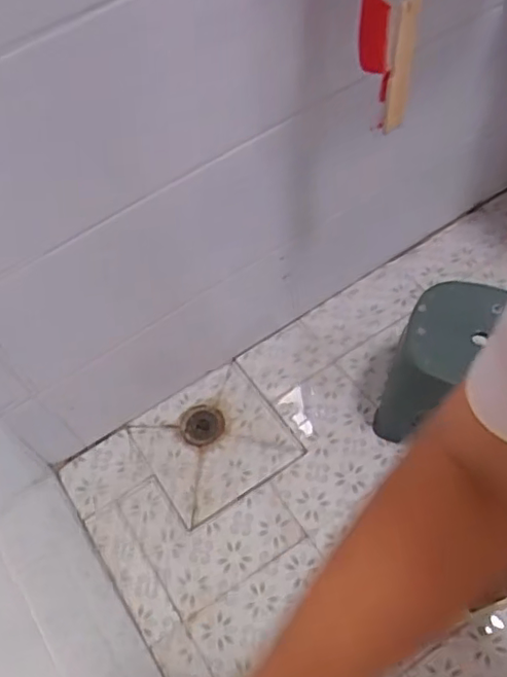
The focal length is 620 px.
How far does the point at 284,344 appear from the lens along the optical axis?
1.625 meters

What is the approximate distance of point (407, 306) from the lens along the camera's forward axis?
1.654 m

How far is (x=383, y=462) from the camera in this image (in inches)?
54.73

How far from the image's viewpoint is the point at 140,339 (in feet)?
4.322

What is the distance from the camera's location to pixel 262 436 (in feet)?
4.849

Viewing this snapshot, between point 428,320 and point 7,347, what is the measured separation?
0.800m

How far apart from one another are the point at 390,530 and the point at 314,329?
1283mm

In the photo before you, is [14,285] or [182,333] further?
[182,333]

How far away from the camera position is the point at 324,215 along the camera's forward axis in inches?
56.20

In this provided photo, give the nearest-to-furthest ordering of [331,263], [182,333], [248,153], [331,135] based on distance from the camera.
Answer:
[248,153]
[331,135]
[182,333]
[331,263]

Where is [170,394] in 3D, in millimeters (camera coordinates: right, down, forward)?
(-205, 139, 1528)

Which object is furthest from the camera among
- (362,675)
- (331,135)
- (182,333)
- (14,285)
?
(182,333)

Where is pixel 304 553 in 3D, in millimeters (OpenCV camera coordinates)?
(108, 451, 1300)

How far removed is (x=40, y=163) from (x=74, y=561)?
82.3 centimetres

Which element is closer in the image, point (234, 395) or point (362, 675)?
point (362, 675)

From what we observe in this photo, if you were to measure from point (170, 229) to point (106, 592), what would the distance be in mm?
736

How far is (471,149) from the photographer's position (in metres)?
1.628

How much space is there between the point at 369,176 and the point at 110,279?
66.4 centimetres

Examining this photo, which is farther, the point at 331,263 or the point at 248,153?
the point at 331,263

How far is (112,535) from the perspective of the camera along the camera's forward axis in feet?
4.468

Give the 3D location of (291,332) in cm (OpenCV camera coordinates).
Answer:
(9.9, -1.4, 163.7)

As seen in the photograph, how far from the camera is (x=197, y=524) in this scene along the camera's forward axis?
137.0cm

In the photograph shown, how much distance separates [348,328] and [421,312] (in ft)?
1.252
